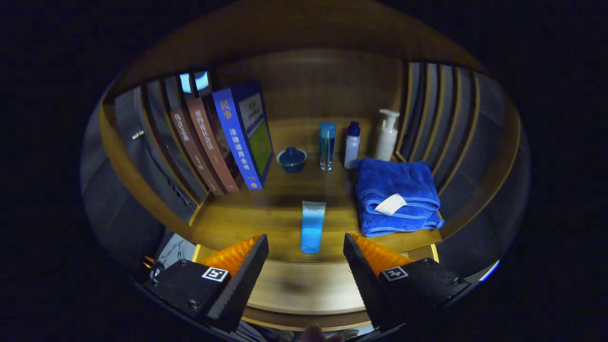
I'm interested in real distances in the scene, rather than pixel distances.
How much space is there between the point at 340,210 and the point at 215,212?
255mm

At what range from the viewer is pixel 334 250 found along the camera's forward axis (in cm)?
20.9

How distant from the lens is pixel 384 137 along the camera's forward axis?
291mm

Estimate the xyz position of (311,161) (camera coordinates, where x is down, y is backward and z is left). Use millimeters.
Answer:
(-47, -398, -12)

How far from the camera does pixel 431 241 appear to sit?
0.18 metres

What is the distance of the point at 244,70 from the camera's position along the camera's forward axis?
0.27 m

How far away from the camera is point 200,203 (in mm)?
300

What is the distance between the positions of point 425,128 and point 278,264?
1.296 ft

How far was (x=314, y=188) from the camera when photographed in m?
0.32

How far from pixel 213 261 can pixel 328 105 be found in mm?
390

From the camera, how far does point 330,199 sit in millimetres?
295

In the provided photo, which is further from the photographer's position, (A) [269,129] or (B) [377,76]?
(A) [269,129]

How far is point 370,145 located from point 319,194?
0.22 metres

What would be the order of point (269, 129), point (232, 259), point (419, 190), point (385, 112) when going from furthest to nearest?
point (269, 129), point (385, 112), point (419, 190), point (232, 259)

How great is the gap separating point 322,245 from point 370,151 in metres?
0.32

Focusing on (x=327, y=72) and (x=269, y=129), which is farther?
(x=269, y=129)

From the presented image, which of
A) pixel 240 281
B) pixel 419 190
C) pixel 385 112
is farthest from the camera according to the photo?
pixel 385 112

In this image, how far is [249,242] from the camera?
0.398 feet

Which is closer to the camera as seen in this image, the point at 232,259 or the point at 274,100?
the point at 232,259

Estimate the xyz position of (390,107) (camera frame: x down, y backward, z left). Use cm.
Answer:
(-19.9, -30.8, -20.5)

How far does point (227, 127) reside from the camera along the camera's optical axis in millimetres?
232

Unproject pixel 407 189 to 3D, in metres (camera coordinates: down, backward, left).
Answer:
(0.020, -0.197, -0.149)

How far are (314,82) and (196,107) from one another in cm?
25.9
